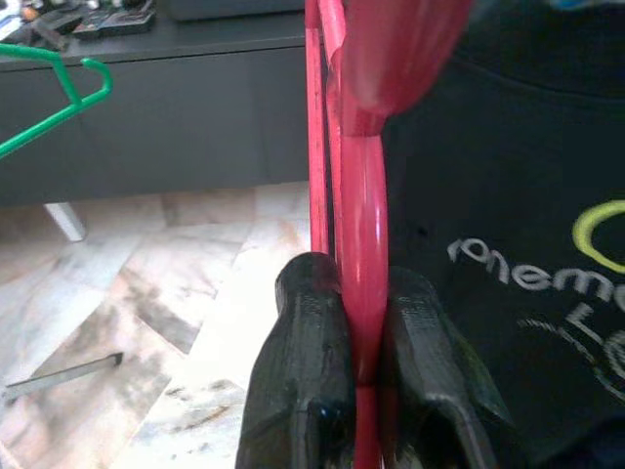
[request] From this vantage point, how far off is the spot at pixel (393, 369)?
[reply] 6.3 cm.
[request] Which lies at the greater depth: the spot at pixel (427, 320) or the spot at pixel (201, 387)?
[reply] The spot at pixel (201, 387).
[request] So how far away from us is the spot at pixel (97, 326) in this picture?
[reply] 96.3 cm.
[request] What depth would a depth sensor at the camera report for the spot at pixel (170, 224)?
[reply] 119.4 cm.
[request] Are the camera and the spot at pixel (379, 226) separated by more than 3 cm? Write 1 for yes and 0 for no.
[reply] 1
